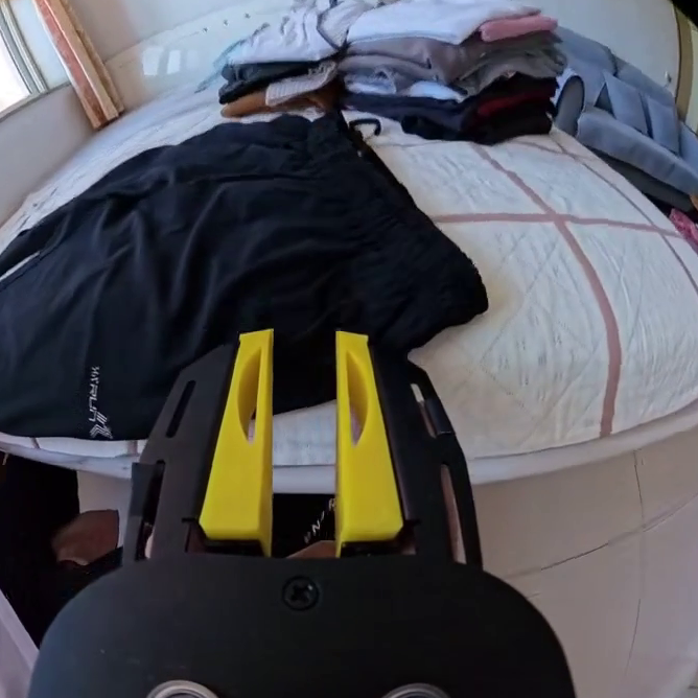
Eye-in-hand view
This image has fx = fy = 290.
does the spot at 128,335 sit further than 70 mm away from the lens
yep
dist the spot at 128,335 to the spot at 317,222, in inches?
A string stretched from the spot at 128,335 to the spot at 317,222 would measure 6.3 in.
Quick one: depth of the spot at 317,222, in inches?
Seen from the camera, the spot at 317,222 lies at a depth of 7.6 in.
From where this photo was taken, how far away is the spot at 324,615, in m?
The distance from the camera to the spot at 324,615 is 0.038 m.
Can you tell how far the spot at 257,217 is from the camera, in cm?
The depth of the spot at 257,217 is 20.7 cm.
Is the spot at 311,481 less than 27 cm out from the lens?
yep
